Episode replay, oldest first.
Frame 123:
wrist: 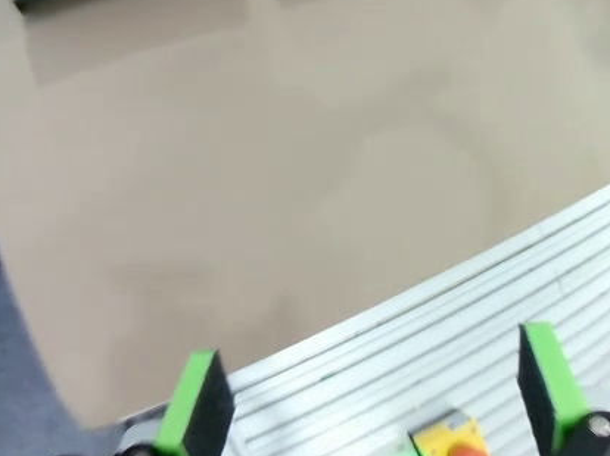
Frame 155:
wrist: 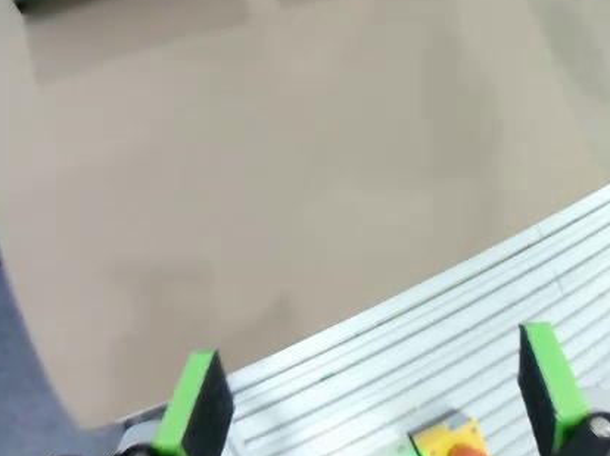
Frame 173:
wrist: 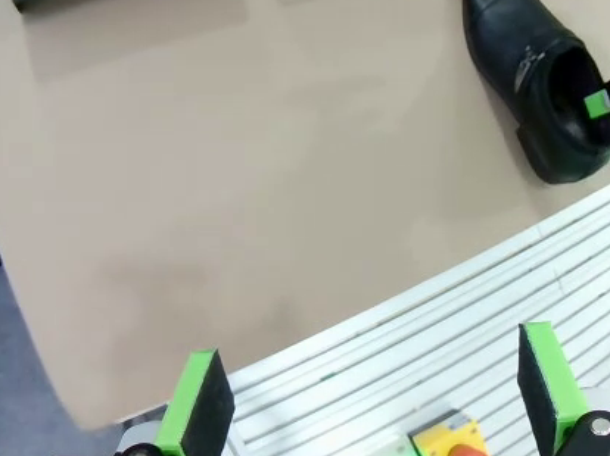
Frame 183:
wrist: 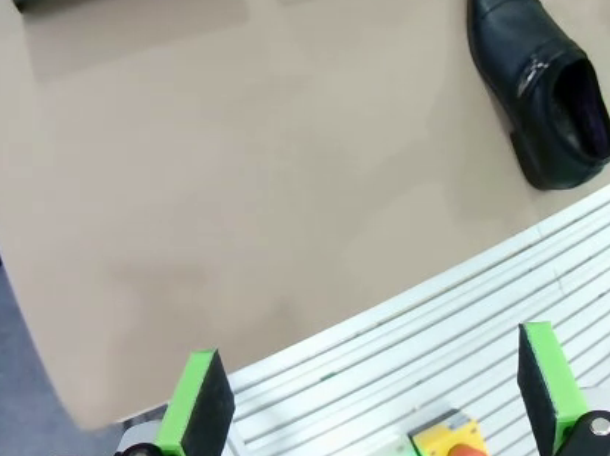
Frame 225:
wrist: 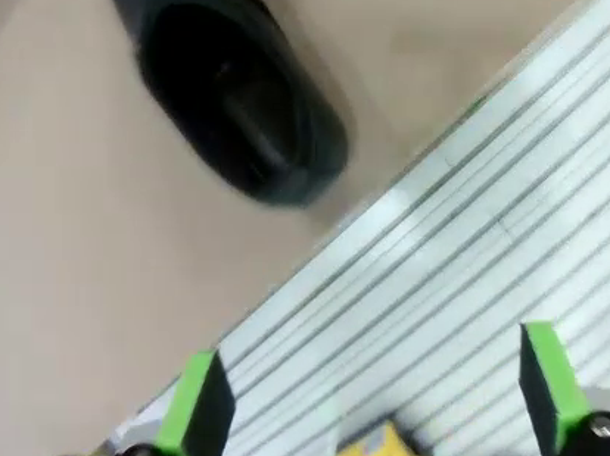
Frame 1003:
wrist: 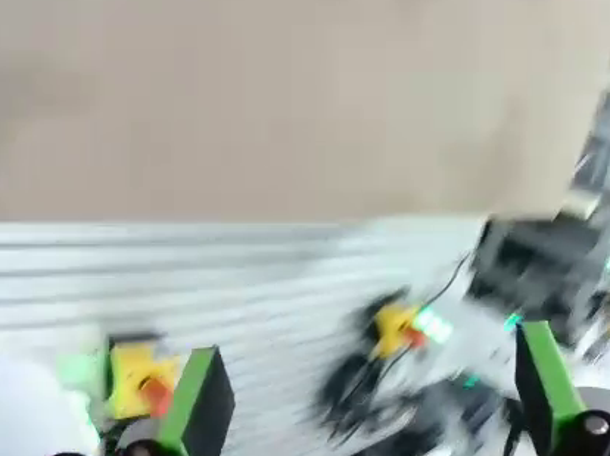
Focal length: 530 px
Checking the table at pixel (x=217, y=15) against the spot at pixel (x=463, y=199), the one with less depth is the table at pixel (x=217, y=15).
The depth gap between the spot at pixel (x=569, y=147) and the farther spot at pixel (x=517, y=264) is 81.9 inches.
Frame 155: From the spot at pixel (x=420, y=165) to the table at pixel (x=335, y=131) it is 3.6 inches.
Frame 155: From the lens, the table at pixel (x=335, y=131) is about 19.7 inches away.
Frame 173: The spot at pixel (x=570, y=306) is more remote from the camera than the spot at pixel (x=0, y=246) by 10.0 inches.
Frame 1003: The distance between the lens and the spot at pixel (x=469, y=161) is 27.5 inches.
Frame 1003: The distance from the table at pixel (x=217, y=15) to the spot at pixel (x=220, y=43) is 0.9 inches.
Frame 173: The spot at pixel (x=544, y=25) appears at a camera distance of 18.6 inches.
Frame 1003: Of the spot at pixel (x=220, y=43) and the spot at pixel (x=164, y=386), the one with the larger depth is the spot at pixel (x=164, y=386).
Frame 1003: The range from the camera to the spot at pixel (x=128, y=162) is 14.7 inches.
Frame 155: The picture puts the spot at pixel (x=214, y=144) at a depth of 18.9 inches.
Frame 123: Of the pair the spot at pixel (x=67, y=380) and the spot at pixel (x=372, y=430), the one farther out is the spot at pixel (x=372, y=430).
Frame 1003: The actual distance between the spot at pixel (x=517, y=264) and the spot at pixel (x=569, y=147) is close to 88.4 inches.
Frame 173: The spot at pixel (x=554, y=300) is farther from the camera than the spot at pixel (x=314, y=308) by 7.8 inches.
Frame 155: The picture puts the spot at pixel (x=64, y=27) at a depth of 18.0 inches.
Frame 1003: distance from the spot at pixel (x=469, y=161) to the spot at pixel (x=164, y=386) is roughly 19.0 inches
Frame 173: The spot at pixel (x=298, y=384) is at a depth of 24.4 inches.
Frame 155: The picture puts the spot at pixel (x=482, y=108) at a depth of 21.0 inches.
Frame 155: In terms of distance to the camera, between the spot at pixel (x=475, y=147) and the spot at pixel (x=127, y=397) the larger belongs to the spot at pixel (x=475, y=147).
